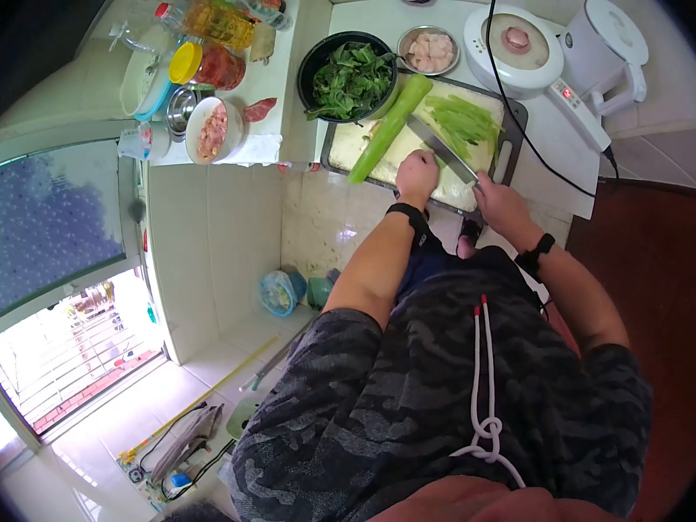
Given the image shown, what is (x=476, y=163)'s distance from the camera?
0.48 metres

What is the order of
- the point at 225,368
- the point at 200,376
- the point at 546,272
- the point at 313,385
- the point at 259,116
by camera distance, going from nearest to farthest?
the point at 313,385 → the point at 546,272 → the point at 259,116 → the point at 200,376 → the point at 225,368

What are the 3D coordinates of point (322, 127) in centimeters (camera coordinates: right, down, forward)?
(-6.0, -32.2, 58.3)

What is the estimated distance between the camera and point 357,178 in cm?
56.2

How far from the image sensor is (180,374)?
3.395ft

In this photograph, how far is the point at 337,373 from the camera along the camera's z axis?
23.8cm

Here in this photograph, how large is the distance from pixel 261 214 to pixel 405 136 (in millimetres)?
1048

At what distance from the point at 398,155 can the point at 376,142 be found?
57 mm

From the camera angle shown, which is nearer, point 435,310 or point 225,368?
point 435,310

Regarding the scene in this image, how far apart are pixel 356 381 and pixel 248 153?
0.50m

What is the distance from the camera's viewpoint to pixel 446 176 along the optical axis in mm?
514

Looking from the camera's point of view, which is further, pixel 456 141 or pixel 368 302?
pixel 456 141

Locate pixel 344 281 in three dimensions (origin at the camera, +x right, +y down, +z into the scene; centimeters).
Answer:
(-0.5, 2.7, 34.9)

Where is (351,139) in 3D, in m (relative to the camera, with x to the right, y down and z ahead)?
(0.007, -0.279, 0.566)

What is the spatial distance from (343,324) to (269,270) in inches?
53.11

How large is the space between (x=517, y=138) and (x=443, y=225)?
0.81 meters

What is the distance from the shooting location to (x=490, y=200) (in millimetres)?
409

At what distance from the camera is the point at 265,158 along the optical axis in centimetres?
50.6

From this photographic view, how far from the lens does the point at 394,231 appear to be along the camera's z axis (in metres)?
0.40

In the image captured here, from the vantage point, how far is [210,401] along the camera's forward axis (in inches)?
34.46

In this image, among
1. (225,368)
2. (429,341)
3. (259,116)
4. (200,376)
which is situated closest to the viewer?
(429,341)

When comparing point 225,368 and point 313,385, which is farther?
point 225,368

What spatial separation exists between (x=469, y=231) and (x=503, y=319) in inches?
37.57
